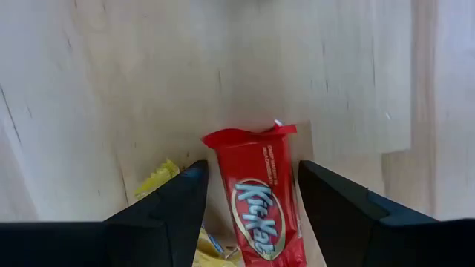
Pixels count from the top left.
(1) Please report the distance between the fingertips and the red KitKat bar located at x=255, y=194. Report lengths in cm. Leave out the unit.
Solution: 1.7
